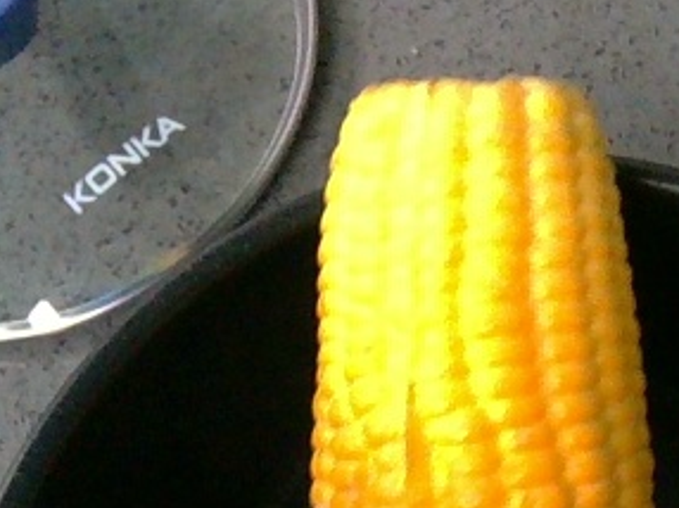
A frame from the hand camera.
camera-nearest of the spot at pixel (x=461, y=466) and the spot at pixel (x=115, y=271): The spot at pixel (x=461, y=466).
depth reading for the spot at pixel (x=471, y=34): 0.264m.
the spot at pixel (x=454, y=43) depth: 0.263m.
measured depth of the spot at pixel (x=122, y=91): 0.278m.
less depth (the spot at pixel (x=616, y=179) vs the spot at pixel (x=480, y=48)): The spot at pixel (x=616, y=179).
